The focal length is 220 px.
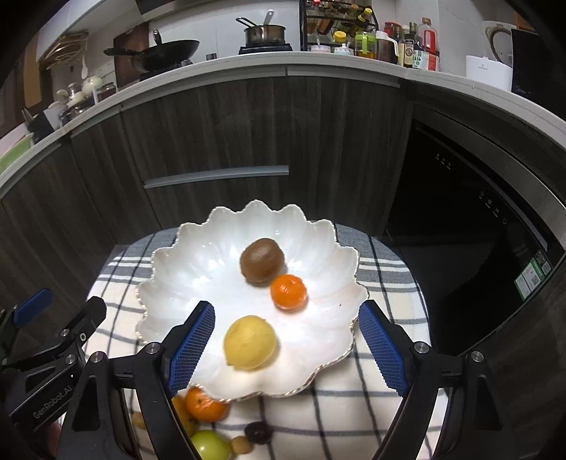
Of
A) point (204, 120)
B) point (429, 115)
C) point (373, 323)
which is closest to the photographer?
point (373, 323)

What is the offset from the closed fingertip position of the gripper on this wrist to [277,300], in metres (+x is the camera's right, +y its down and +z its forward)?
(-0.012, 0.034, 0.135)

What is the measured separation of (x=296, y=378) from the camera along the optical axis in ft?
0.600

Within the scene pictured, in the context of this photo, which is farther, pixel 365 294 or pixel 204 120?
pixel 204 120

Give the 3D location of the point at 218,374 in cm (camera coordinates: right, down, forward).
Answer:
(-7.8, 14.9, 20.9)

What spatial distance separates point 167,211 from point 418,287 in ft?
3.007

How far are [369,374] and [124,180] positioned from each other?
1.009m

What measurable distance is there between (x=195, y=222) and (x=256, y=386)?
811mm

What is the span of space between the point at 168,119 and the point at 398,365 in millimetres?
806

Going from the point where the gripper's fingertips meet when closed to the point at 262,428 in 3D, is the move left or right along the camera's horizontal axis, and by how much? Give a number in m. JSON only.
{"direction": "left", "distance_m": 0.026}

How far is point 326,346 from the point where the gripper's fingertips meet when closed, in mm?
125

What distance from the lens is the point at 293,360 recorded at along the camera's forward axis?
0.228 metres

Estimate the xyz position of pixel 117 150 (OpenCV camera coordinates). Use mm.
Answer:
(-662, -364, 606)

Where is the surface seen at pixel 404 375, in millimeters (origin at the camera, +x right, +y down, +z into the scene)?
(43, 48, 60)

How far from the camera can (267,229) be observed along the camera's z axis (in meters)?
0.351

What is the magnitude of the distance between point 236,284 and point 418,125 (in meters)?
0.665

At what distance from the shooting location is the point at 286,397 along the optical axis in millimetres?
206

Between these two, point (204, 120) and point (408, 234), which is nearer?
point (204, 120)

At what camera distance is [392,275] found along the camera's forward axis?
32.1 centimetres

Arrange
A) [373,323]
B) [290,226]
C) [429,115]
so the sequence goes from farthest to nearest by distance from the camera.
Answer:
[429,115] → [290,226] → [373,323]

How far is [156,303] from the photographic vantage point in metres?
0.246

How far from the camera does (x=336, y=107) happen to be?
0.566 meters

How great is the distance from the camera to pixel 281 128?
0.621 m

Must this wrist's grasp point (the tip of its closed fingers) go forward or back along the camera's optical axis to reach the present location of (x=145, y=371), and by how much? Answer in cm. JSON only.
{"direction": "back", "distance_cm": 7.3}

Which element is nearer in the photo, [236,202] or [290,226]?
[290,226]

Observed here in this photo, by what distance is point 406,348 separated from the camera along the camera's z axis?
70 mm

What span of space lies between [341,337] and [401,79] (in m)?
0.738
